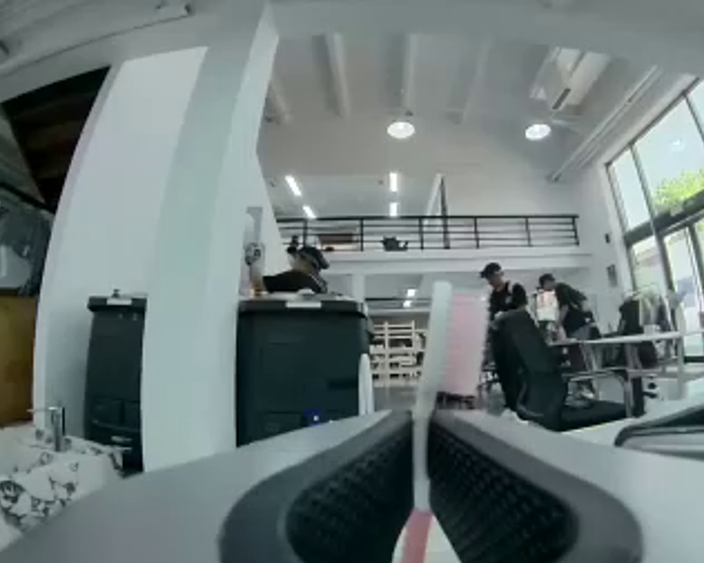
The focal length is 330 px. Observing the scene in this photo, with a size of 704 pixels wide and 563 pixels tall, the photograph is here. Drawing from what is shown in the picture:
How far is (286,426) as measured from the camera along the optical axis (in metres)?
1.23

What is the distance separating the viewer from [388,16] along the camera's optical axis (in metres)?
1.32

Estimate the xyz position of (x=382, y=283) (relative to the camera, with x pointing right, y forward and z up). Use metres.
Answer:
(0.583, 6.599, -0.050)

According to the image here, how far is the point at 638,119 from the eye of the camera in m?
3.93

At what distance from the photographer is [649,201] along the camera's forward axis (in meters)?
4.25

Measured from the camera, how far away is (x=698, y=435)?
9.8 centimetres

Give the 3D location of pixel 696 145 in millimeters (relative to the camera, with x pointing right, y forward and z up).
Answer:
(4934, 3065, 1872)

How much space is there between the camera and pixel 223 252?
44.94 inches

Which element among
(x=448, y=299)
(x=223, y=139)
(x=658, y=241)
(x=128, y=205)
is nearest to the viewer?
(x=448, y=299)

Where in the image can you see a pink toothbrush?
[408,559]

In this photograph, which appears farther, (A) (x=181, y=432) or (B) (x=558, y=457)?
(A) (x=181, y=432)

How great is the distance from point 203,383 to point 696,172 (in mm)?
6096

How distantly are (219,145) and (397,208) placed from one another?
5.83 meters

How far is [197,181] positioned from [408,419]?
119.5 cm

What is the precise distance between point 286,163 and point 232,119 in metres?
5.58

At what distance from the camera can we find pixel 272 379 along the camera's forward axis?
1258mm

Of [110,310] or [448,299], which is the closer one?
[448,299]

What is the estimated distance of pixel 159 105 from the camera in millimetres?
1770
